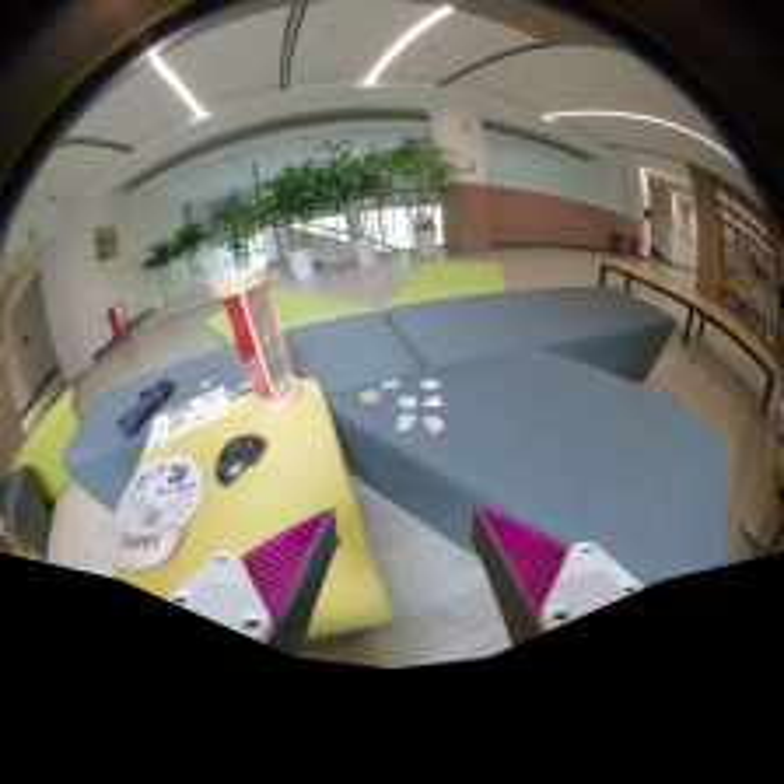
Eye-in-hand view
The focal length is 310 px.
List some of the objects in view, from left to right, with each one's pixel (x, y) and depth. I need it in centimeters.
1. green potted plant: [159, 257], 455.2 cm
2. green potted plant: [190, 239], 467.2 cm
3. green potted plant: [236, 218], 489.1 cm
4. black computer mouse: [239, 453], 41.5 cm
5. red transparent display tower: [260, 344], 46.4 cm
6. lime green ottoman: [292, 309], 121.4 cm
7. green potted plant: [292, 197], 312.5 cm
8. green potted plant: [372, 176], 334.4 cm
9. green potted plant: [421, 166], 339.1 cm
10. lime green ottoman: [428, 281], 137.2 cm
11. blue-gray upholstered bench: [568, 449], 42.8 cm
12. blue-gray upholstered bench: [614, 330], 81.5 cm

